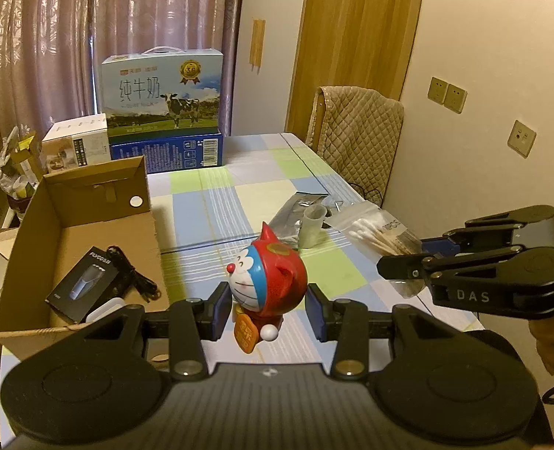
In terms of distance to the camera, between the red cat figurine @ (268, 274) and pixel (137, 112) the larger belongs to pixel (137, 112).
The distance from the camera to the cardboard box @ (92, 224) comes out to 46.3 cm.
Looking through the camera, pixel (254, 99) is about 117.9 cm away.
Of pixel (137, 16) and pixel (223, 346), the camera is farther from pixel (137, 16).
